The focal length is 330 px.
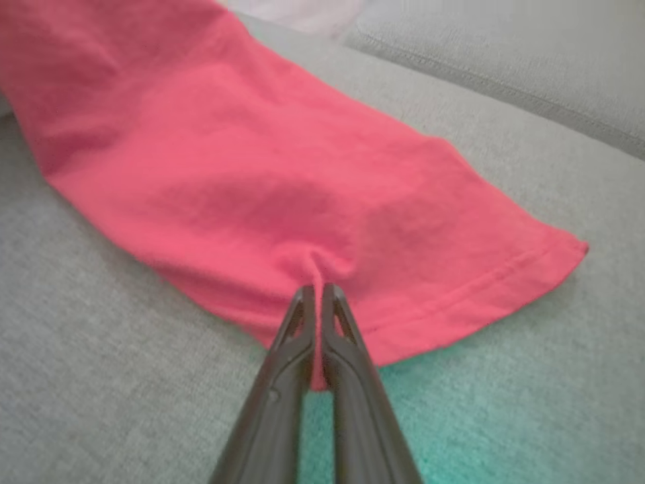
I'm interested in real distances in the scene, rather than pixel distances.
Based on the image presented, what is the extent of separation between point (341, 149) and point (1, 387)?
14.4 centimetres

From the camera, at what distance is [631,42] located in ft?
1.599

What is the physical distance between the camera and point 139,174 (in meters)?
0.130

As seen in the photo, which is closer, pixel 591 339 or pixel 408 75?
pixel 591 339

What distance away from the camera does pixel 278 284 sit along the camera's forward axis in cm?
10.9

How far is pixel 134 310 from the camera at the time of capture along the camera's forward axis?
0.362ft

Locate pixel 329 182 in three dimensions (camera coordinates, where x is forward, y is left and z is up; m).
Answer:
(0.123, -0.002, 0.022)

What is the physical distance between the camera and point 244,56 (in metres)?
0.162

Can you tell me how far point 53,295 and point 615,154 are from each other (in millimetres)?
342

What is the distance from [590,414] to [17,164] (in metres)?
0.252

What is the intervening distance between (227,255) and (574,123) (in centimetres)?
43.7

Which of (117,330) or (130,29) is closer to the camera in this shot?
(117,330)

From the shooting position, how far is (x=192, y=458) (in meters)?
0.087

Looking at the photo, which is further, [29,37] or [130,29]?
[130,29]

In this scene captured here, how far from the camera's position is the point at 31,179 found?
14.0 cm

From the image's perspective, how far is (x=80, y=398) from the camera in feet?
0.306

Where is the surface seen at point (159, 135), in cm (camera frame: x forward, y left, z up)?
(14.3, 7.0, 4.6)

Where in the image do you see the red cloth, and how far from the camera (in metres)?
(260, 181), 0.121 metres
